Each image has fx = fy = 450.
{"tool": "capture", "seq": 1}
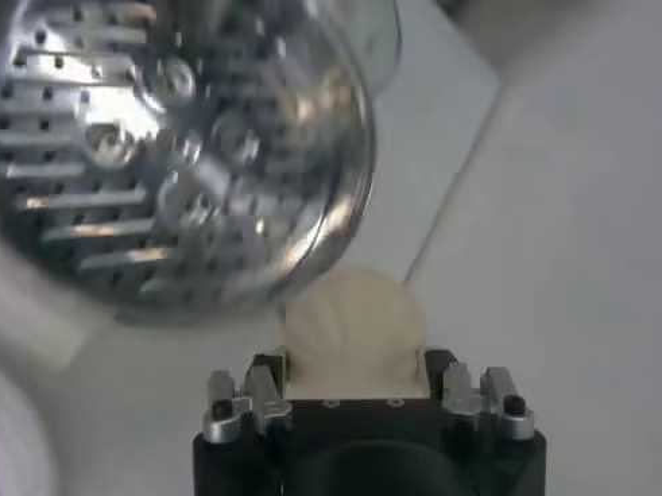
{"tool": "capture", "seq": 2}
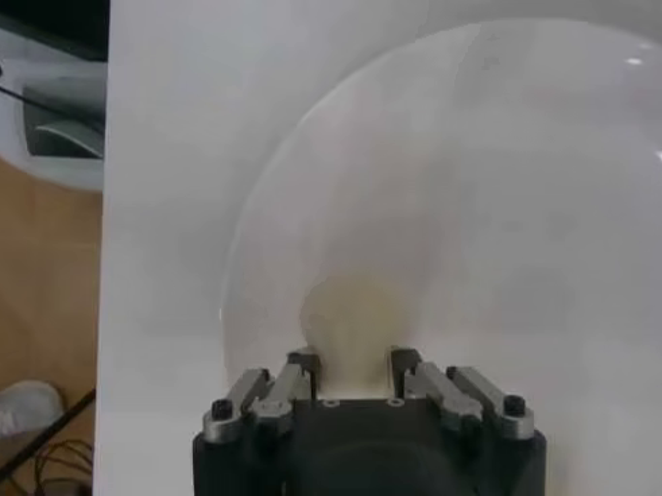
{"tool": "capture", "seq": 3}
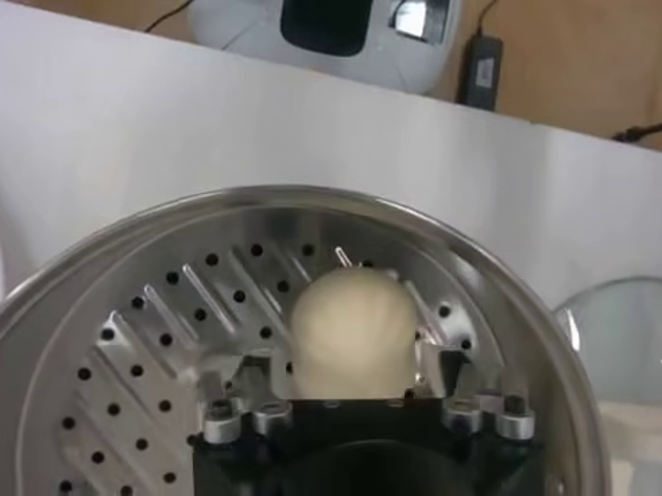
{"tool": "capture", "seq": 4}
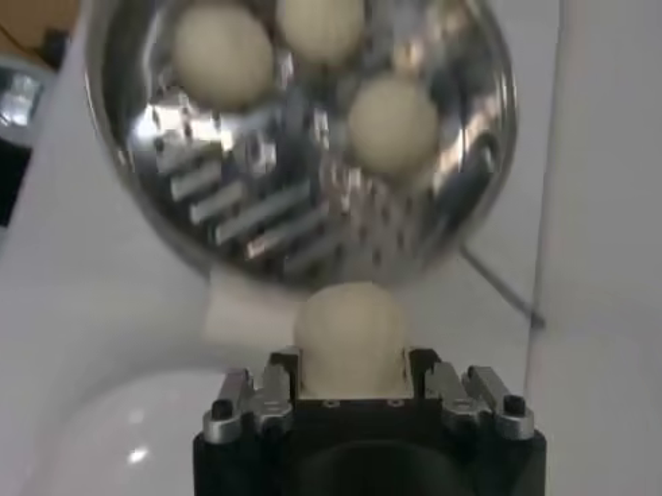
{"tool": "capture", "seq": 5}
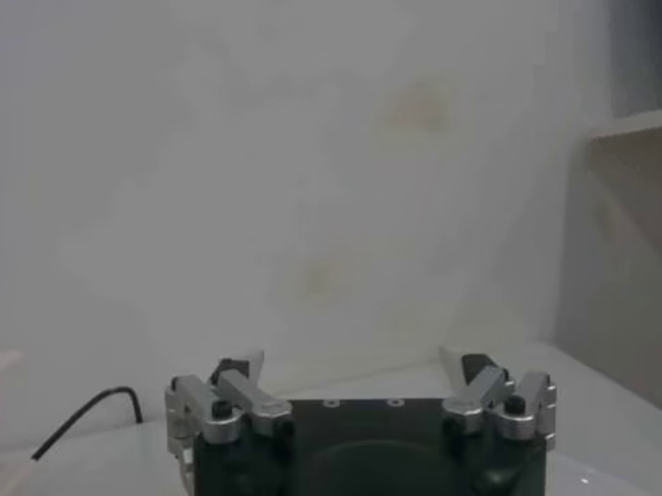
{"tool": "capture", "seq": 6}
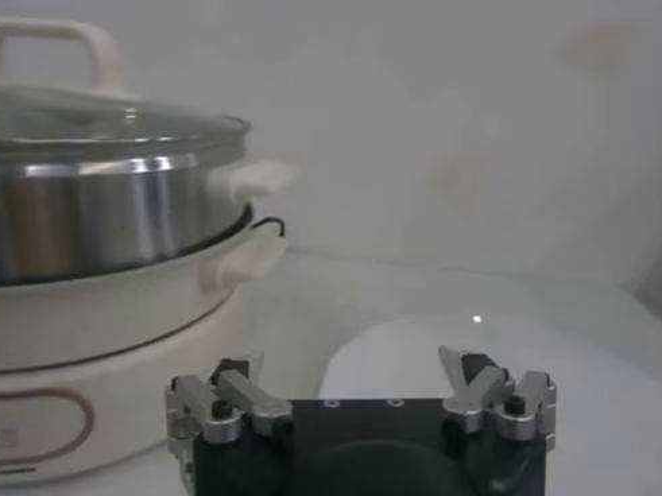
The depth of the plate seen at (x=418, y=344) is 44.6 centimeters.
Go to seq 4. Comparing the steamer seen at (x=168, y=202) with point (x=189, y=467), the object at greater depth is point (x=189, y=467).
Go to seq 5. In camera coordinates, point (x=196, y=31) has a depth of 50.8 centimeters.
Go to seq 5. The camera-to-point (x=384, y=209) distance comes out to 55.8 centimeters.
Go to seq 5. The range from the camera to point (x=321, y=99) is 53.4 centimeters.
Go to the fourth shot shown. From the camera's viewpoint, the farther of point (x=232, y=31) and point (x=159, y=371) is point (x=159, y=371).
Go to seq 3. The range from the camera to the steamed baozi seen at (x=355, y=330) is 22.5 centimeters.
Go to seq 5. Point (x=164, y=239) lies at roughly 53.1 centimeters from the camera.
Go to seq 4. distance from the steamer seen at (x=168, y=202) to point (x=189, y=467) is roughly 27.2 centimeters
